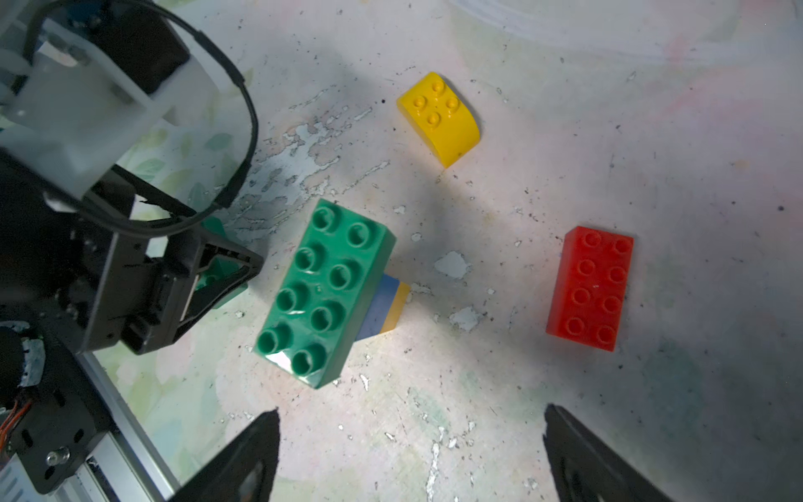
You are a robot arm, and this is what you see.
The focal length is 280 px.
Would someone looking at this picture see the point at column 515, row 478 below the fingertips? Yes.
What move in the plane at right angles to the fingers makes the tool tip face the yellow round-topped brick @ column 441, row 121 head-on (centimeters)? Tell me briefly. Jog 2.4cm to the right and 8.0cm up.
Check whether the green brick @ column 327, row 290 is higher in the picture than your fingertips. Yes.
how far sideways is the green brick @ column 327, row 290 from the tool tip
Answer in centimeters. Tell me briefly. Roughly 3.1cm to the left.
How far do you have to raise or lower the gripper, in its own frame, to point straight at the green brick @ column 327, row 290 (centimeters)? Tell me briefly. Target offset 2.8cm up.
